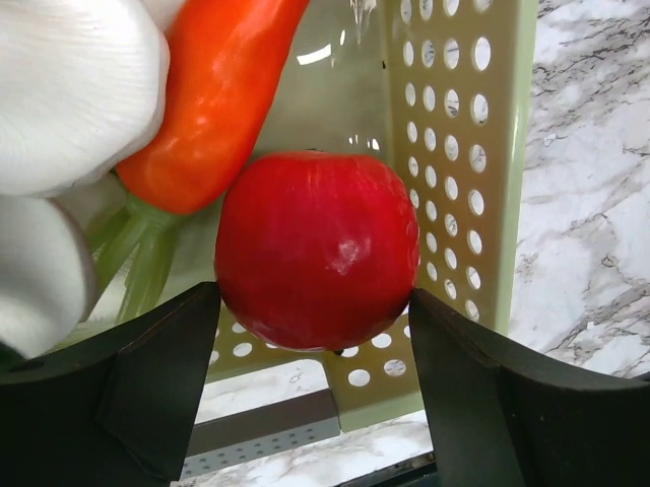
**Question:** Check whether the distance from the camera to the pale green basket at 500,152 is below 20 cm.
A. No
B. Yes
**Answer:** B

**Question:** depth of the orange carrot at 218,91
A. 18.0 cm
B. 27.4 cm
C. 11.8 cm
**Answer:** C

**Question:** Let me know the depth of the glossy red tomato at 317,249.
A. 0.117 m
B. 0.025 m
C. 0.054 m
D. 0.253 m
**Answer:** A

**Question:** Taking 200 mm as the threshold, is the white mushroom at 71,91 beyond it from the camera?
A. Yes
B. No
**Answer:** B

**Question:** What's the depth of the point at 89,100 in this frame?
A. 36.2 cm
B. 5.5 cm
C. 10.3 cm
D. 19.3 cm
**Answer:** C

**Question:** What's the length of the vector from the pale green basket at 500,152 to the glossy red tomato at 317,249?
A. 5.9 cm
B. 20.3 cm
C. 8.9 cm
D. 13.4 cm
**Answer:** A

